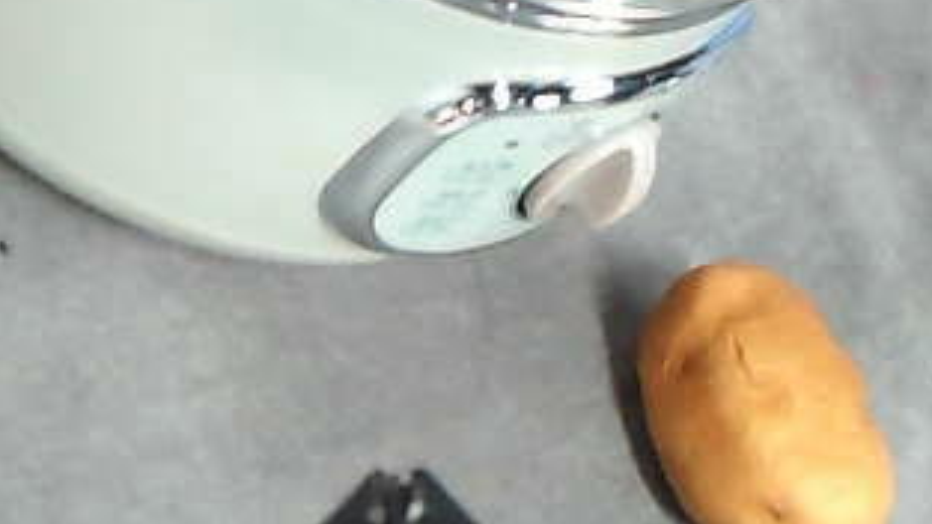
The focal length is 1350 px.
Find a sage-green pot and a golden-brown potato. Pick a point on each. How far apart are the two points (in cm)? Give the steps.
Sage-green pot: at (168, 31), depth ≈ 27.3 cm
Golden-brown potato: at (766, 412), depth ≈ 38.3 cm
Gap in the image plane ≈ 17.6 cm
Depth gap = 38.3 − 27.3 = 11.0 cm
Total distance = √(gap in the image plane² + depth gap²) = √(17.6² + 11.0²) = 20.8 cm
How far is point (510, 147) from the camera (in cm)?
30.4
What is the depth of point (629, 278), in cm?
44.7
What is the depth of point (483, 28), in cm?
26.8
